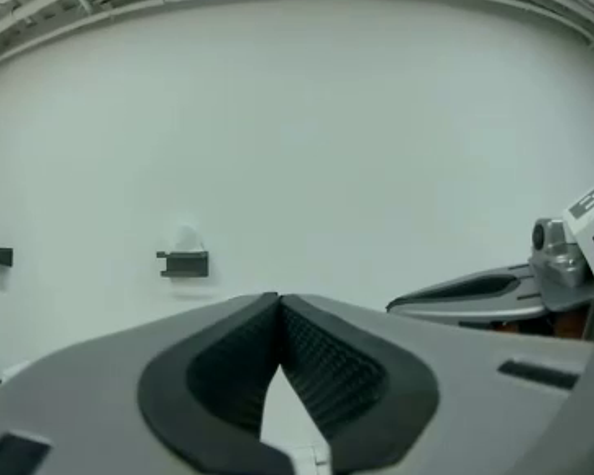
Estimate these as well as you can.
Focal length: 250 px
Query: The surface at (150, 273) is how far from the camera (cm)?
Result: 91.9
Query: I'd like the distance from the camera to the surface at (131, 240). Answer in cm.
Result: 91.9
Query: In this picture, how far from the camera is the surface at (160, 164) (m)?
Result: 0.939
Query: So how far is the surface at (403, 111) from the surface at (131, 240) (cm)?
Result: 136.2
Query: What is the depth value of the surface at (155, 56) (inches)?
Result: 37.6
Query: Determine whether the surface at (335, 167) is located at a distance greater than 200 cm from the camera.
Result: no
